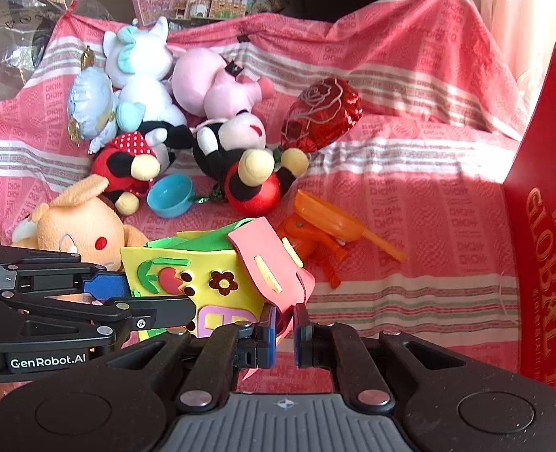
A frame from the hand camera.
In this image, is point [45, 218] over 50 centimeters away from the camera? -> no
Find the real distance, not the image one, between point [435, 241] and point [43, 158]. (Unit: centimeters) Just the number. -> 72.0
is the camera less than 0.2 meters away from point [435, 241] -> no
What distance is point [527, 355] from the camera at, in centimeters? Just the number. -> 21.0
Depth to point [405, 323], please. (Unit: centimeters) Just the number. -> 27.7
